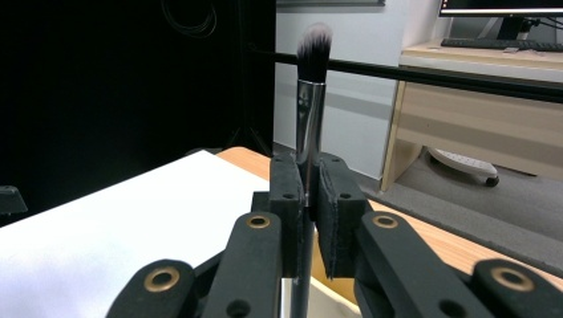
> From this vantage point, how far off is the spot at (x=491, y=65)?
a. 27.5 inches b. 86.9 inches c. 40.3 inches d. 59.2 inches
c
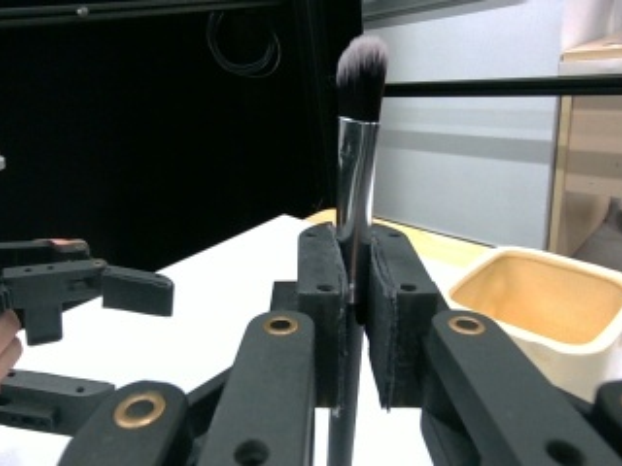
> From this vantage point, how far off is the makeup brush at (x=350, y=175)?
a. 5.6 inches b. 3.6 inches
b
